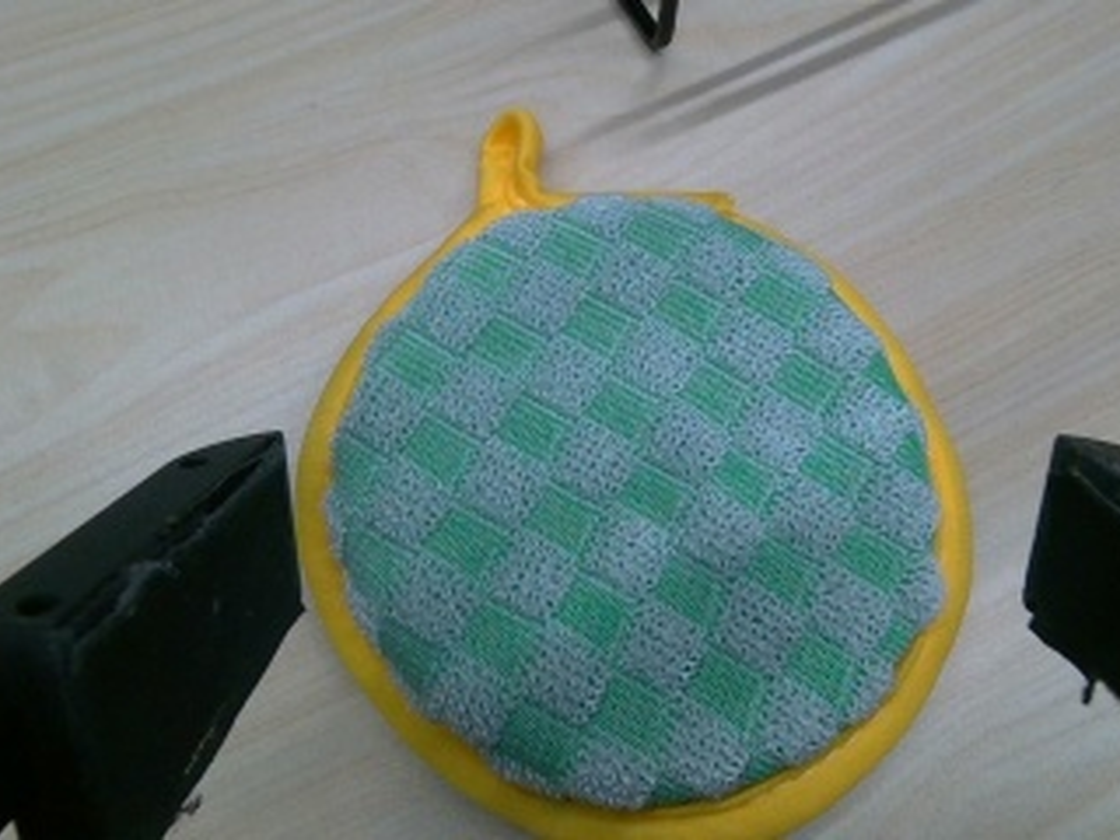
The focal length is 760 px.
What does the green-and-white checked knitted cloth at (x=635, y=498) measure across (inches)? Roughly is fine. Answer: About 4 in
